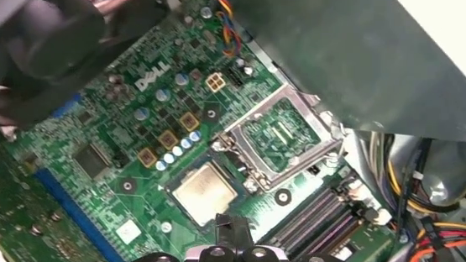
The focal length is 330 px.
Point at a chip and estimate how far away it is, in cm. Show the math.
Pixel: (90, 158)
Opposite edges: (80, 148), (101, 172)
Size in pixels = √((101 − 80)² + (172 − 148)²) = 32 px
Physical size ≈ 2.2 cm
Depth = focal length × physical size ÷ size in pixels = 330 × 2.2 ÷ 32 = 22.7 cm
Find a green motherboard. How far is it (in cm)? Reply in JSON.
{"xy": [185, 126], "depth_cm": 22.8}
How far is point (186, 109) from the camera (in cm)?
23.0
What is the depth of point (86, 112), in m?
0.229
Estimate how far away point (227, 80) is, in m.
0.231
